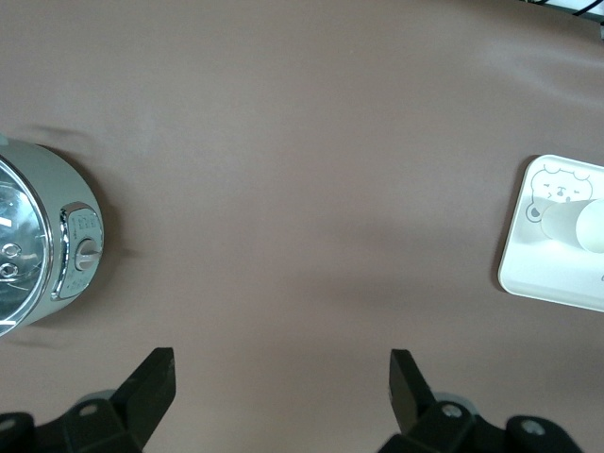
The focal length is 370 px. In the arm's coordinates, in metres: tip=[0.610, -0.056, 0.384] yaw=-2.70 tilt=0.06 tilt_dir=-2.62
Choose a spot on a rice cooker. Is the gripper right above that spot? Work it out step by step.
Rice cooker: pixel (51, 222)
Going straight down, the gripper lands at: (282, 250)
Offset right in the picture ≈ -0.257 m
Offset up in the picture ≈ 0.056 m
Picture right, in the arm's axes = (cos(yaw), sin(yaw)) = (cos(-2.70), sin(-2.70)) = (-0.904, -0.427)
Picture up, in the arm's axes = (-sin(yaw), cos(yaw)) = (0.427, -0.904)
Move = offset right × picture right + offset up × picture up = -0.257 × (-0.904, -0.427) + 0.056 × (0.427, -0.904) = (0.256, 0.059) m
Target = tip + move = (0.610, -0.056) + (0.256, 0.059) = (0.866, 0.003) m
Distance to move = √(0.256² + 0.059²) = 0.263 m
Lined up (within 0.02 m)? 0.263 ≥ 0.02, so no
